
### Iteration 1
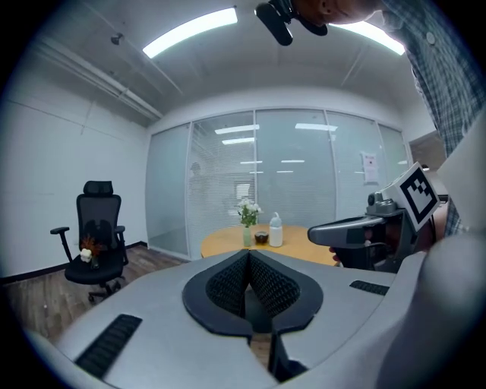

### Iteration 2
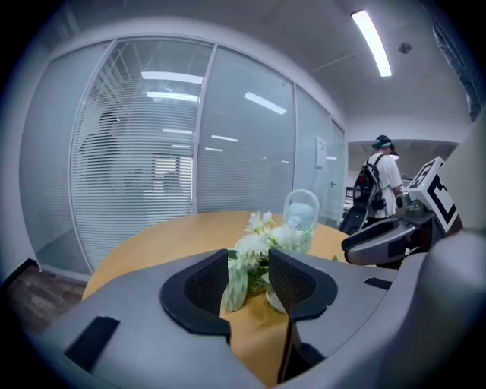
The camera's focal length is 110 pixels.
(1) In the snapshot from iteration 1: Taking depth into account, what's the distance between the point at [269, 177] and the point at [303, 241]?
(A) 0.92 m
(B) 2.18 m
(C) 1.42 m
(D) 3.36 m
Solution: A
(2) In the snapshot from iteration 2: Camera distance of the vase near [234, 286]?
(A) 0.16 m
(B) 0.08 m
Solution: A
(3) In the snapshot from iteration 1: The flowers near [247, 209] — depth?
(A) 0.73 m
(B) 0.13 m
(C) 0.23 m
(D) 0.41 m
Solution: A
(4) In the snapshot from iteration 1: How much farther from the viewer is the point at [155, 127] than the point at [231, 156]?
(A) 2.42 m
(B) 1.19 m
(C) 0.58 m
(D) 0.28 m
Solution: D
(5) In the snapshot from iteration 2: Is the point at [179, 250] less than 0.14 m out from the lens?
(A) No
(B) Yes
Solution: A
